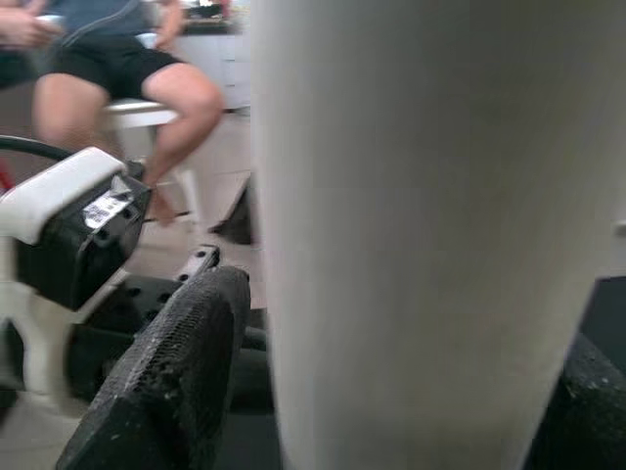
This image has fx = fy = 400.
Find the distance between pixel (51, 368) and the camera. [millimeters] 144 mm
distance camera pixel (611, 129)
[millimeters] 38 mm
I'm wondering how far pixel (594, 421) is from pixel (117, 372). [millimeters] 71 mm
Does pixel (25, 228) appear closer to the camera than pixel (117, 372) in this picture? no
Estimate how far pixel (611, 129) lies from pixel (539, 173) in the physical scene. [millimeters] 8 mm
